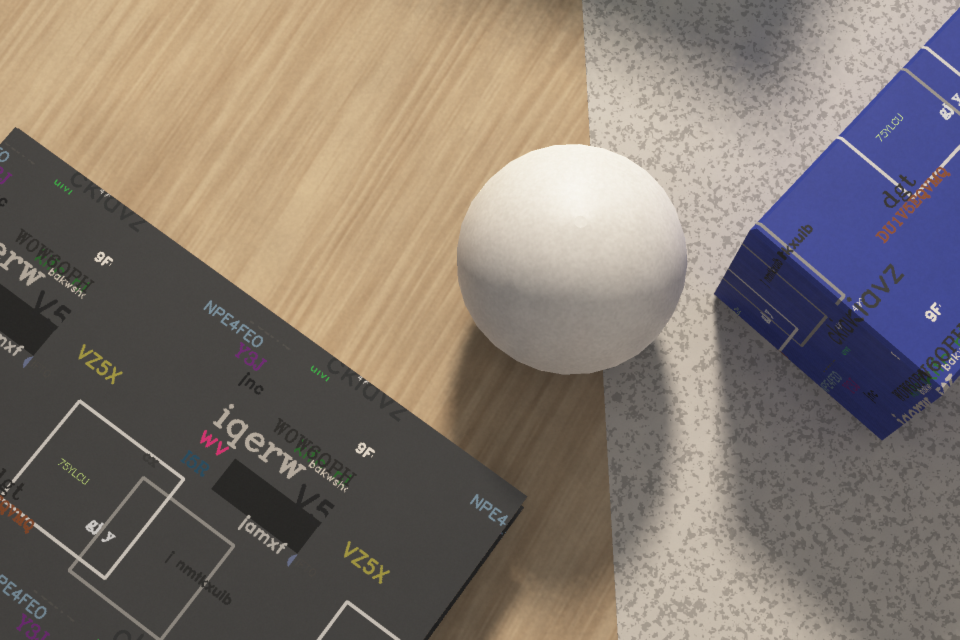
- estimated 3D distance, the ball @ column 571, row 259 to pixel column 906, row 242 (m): 0.059
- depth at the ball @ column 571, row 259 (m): 0.274
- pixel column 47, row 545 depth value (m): 0.287
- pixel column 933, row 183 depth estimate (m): 0.281
